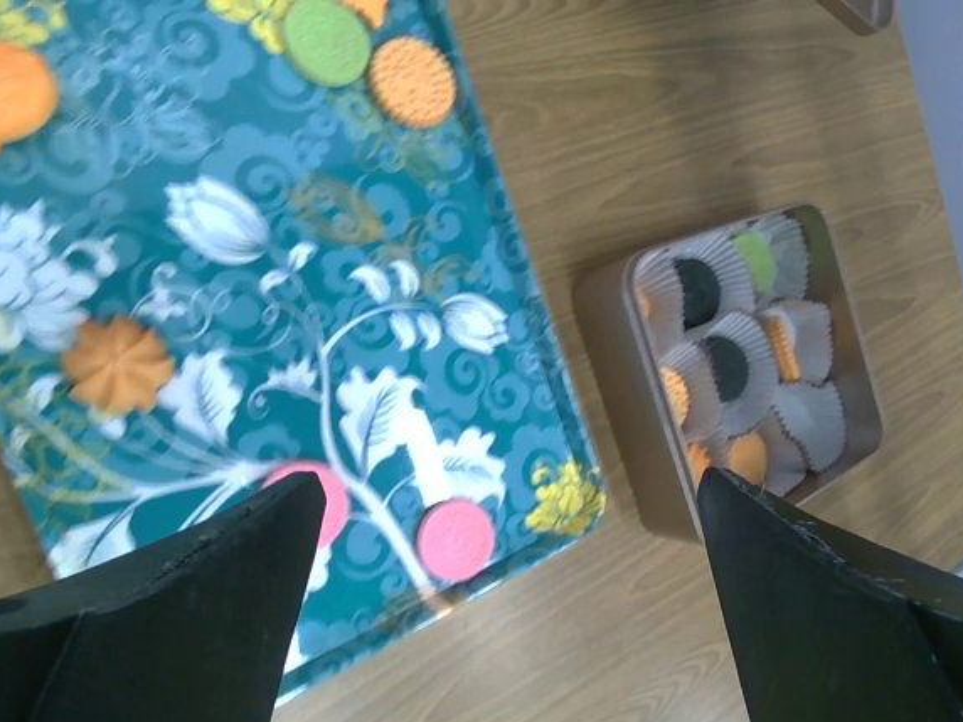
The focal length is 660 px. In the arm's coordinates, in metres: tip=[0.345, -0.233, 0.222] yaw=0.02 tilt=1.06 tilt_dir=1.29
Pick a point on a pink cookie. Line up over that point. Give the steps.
Pink cookie: pixel (457, 537)
Spot straight below the gripper: (323, 481)
Gap right in the image ~ 0.070 m
Gap up in the image ~ -0.030 m
Image right, in the arm's axes = (cos(yaw), sin(yaw)) = (cos(0.02), sin(0.02)) = (1.000, 0.020)
Image up, in the arm's axes = (-sin(yaw), cos(yaw)) = (-0.020, 1.000)
Move = gap right * image right + gap up * image up = 0.070 * (1.000, 0.020) + (-0.030) * (-0.020, 1.000) = (0.071, -0.029) m
New position = tip + move = (0.345, -0.233) + (0.071, -0.029) = (0.416, -0.262) m
Length of the move = sqrt(0.071**2 + (-0.029)**2) = 0.077 m
Already lined up (within 0.02 m)? 0.077 >= 0.02, so no
